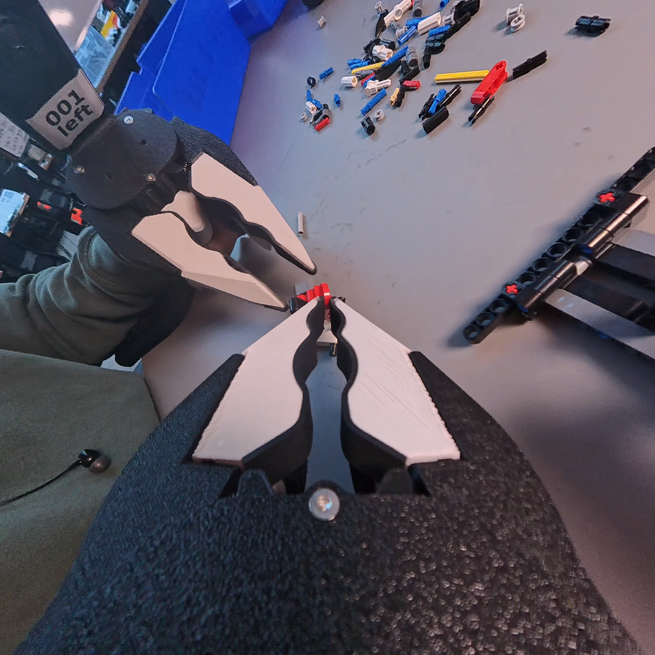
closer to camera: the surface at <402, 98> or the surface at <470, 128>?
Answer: The surface at <470, 128>.
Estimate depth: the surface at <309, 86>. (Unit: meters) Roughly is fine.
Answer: 0.31 m.
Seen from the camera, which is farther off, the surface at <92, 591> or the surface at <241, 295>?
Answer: The surface at <241, 295>.
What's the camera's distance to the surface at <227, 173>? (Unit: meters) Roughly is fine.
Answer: 0.17 m.
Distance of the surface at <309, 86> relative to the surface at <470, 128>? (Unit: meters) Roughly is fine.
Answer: 0.23 m.
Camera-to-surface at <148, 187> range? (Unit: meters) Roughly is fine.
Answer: 0.17 m.
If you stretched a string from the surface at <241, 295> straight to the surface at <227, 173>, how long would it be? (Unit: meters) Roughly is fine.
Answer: 0.08 m.
